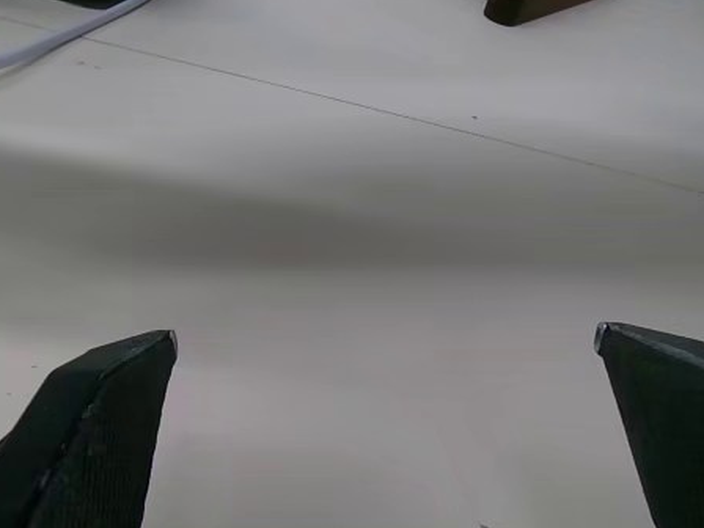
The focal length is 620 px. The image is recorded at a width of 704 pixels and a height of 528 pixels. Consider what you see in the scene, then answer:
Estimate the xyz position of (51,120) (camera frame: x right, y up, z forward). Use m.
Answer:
(-0.116, 0.056, 0.236)

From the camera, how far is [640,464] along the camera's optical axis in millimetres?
90

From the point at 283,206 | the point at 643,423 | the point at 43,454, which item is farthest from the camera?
the point at 283,206

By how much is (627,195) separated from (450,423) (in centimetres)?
17.6

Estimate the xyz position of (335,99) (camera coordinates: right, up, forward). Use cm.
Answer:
(-0.8, 7.7, 29.7)

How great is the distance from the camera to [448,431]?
161 millimetres

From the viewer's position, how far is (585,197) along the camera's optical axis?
10.98 inches

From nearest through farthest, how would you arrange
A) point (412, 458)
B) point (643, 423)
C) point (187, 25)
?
point (643, 423) → point (412, 458) → point (187, 25)

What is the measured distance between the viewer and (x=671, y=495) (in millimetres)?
81

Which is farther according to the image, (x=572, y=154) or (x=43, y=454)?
(x=572, y=154)

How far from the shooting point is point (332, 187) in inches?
9.52

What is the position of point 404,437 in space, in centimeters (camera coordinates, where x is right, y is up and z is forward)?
(1.3, -4.4, 15.7)

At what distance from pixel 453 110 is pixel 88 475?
27.8cm

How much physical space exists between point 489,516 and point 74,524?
0.354 ft

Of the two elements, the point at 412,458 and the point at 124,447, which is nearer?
the point at 124,447

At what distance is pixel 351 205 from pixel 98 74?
0.131 meters

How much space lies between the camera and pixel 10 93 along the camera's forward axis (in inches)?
9.61

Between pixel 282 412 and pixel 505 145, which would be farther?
pixel 505 145

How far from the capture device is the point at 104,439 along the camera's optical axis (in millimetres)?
71

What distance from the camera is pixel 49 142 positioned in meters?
0.226

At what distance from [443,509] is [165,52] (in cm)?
24.7

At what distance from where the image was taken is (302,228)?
21.9 centimetres

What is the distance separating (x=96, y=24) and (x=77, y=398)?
0.948ft
